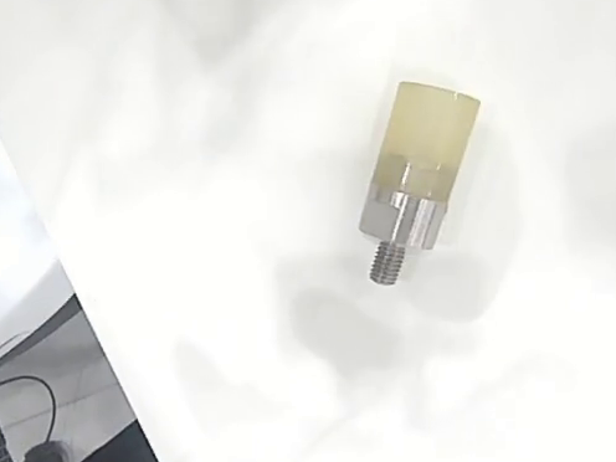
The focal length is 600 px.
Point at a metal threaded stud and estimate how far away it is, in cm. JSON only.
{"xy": [419, 176], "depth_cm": 18.6}
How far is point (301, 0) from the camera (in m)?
0.20
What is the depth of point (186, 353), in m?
0.24
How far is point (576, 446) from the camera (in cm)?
21.7
